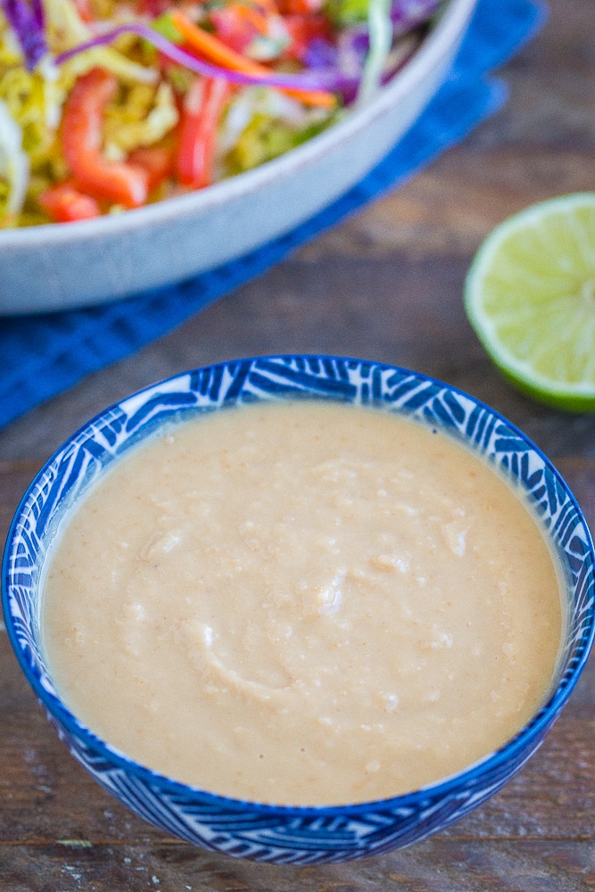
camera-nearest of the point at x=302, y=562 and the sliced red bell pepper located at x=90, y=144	point at x=302, y=562
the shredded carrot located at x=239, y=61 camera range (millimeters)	414
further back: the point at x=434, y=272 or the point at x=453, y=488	point at x=434, y=272
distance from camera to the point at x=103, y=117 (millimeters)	413
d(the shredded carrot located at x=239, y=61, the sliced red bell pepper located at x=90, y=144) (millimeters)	45
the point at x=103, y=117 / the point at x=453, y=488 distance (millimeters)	153
